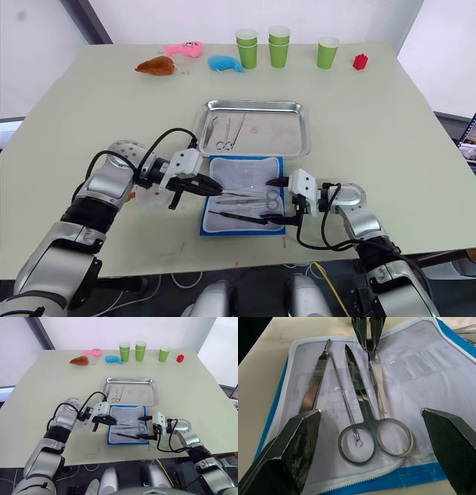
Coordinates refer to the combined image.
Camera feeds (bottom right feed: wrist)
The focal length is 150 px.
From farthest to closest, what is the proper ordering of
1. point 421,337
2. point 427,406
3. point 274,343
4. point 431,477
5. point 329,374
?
point 274,343
point 421,337
point 329,374
point 427,406
point 431,477

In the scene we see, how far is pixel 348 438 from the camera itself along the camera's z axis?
0.317 ft

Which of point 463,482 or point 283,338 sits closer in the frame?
point 463,482

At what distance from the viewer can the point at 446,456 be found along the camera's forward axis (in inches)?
2.81

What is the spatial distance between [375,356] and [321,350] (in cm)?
6.1

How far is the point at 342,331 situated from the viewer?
216 mm

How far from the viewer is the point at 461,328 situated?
19.0 cm

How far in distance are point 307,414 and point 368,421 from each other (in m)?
0.04

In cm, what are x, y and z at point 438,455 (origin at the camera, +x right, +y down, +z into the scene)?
(4.3, 2.7, 7.8)

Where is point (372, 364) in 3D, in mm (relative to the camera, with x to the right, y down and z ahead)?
(15, -40, 143)

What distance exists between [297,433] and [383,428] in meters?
0.06

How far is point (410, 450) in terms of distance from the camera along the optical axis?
89 mm

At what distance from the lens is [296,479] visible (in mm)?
61

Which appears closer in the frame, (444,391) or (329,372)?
(444,391)

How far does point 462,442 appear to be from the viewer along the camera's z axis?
60 millimetres

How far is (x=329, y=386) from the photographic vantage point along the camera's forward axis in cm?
12.9

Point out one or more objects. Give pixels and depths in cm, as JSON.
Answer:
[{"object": "thin probe", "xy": [343, 394], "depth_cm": 12.1}, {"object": "flat handle", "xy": [312, 389], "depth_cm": 12.5}]
